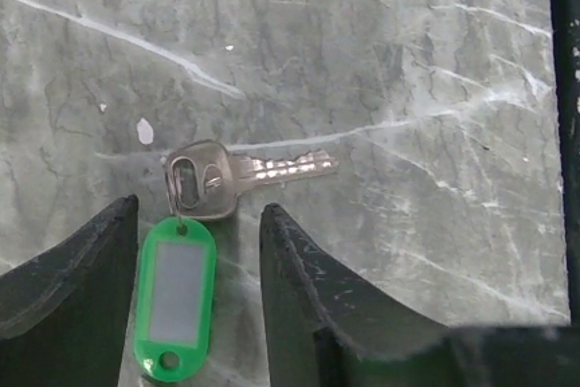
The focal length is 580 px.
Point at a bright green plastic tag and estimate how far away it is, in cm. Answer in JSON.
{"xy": [177, 255], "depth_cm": 17.3}
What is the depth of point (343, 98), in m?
0.186
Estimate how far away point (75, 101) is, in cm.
18.4
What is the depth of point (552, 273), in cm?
18.2
